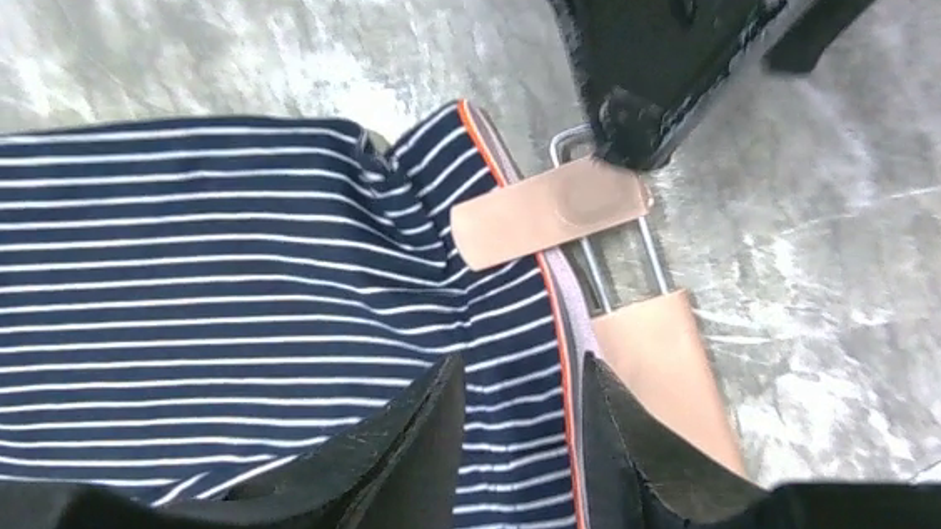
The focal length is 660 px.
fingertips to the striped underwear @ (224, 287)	10.8 centimetres
